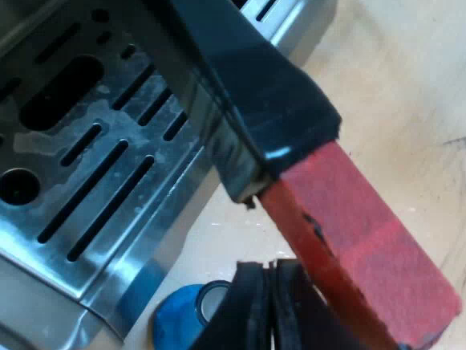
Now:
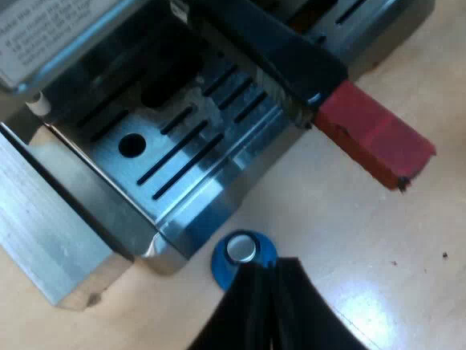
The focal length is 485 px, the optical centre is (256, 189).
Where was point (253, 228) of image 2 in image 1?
[196, 279]
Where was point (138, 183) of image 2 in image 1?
[40, 240]
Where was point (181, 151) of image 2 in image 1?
[97, 186]
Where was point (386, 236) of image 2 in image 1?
hidden
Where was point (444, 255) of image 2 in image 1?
hidden
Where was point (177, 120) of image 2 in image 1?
[82, 144]
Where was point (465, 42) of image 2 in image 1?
[367, 49]
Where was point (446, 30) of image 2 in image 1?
[346, 38]
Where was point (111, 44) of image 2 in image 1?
out of view
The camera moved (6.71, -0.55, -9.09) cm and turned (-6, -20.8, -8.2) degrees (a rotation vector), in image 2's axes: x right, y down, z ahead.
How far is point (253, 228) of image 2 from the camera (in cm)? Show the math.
In image 1: (196, 279)
Lens distortion: small
Without the rotation = (196, 279) rotated by (6, 20.8, 8.2) degrees = (365, 231)
Parallax in x = 365 − 253 = 112 px
Pixels from centre = 365 − 256 = 109 px
Depth = (focal length × move right − pixels from centre × move ahead) / parallax = (485 × 6.71 − 109 × (-9.09)) / 112 = (3254.35 − (-990.81)) / 112 = 4245.16 / 112 = 37.9 cm
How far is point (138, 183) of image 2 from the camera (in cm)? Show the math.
In image 1: (40, 240)
Lens distortion: small
Without the rotation = (40, 240) rotated by (6, 20.8, 8.2) degrees = (228, 170)
Parallax in x = 228 − 138 = 90 px
Pixels from centre = 228 − 256 = -28 px
Depth = (focal length × move right − pixels from centre × move ahead) / parallax = (485 × 6.71 − (-28) × (-9.09)) / 90 = (3254.35 − 254.52) / 90 = 2999.83 / 90 = 33.3 cm
